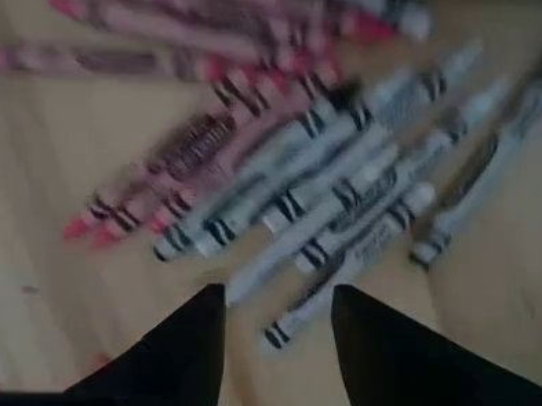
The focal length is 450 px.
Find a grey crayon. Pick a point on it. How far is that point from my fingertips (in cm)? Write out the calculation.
Where the fingertips would meet: pixel (284, 307), depth ~ 11.0 cm
Grey crayon: pixel (357, 205), depth ~ 15.5 cm
Ahead = object depth - fingertip depth = 15.5 - 11.0 = 4.5 cm
Right of the fingertips ~ 3.0 cm
Down from the fingertips ~ -2.7 cm
Total distance = sqrt(ahead**2 + right**2 + down**2) = sqrt(4.5**2 + 3.0**2 + (-2.7)**2) = 6.0 cm
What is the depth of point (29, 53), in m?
0.158
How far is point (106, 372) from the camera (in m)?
0.064
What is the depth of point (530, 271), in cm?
15.5
